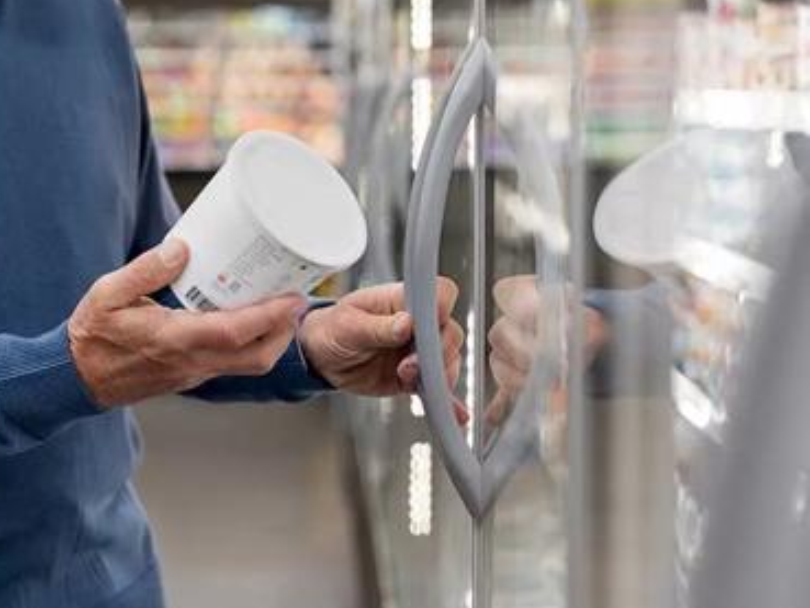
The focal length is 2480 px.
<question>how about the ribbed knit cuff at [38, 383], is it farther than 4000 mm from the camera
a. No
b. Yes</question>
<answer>a</answer>
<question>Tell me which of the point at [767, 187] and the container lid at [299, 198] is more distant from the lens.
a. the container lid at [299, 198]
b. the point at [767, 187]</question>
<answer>a</answer>
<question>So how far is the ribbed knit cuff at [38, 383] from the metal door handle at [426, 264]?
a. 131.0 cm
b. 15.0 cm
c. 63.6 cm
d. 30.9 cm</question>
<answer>d</answer>
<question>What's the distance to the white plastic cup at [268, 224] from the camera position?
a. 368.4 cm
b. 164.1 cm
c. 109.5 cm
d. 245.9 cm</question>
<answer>b</answer>
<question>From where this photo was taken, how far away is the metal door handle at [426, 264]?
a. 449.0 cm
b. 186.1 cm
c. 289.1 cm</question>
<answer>b</answer>
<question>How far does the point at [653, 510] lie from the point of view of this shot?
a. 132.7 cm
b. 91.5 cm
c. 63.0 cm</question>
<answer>a</answer>
